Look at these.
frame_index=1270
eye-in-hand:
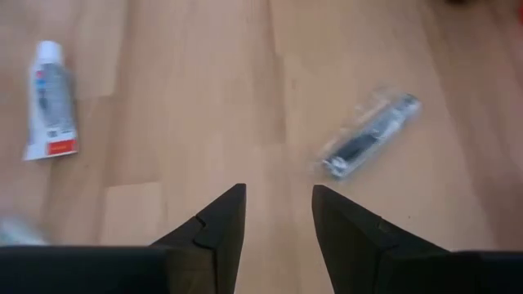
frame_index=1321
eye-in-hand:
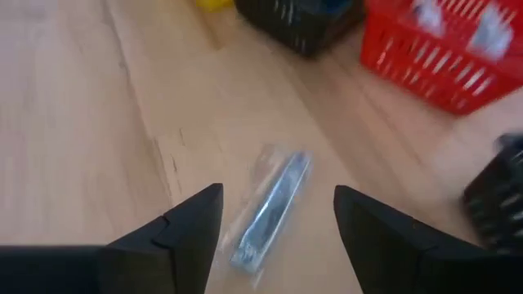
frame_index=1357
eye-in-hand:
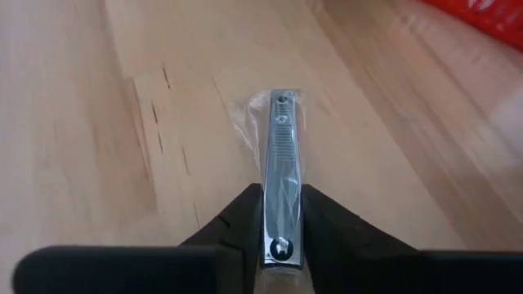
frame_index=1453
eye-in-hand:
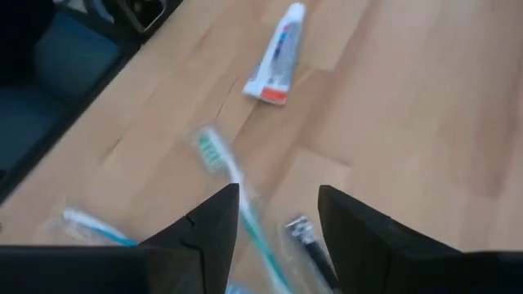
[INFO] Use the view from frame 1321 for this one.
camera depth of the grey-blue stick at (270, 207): 15 centimetres
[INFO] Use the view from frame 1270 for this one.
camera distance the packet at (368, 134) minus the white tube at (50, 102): -4 centimetres
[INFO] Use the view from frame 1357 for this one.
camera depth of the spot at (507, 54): 14 centimetres
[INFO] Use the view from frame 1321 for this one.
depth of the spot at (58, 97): 19 centimetres
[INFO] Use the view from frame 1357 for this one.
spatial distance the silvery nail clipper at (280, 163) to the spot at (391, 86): 8 centimetres
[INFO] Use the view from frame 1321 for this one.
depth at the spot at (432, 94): 19 centimetres
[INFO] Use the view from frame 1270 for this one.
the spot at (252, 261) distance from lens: 16 centimetres
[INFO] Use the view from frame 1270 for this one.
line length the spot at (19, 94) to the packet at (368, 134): 29 centimetres
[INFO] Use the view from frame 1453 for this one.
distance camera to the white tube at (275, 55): 23 centimetres
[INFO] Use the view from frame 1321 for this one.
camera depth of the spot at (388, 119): 19 centimetres
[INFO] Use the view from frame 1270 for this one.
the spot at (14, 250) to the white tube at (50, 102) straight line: 22 centimetres
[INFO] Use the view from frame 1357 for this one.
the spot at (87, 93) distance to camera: 13 centimetres
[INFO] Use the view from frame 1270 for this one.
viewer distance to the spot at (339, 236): 8 centimetres
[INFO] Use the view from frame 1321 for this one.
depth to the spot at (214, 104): 19 centimetres
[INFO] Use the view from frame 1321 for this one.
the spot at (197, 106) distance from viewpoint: 19 centimetres
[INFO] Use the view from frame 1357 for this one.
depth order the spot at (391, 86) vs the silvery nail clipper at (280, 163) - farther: the spot at (391, 86)
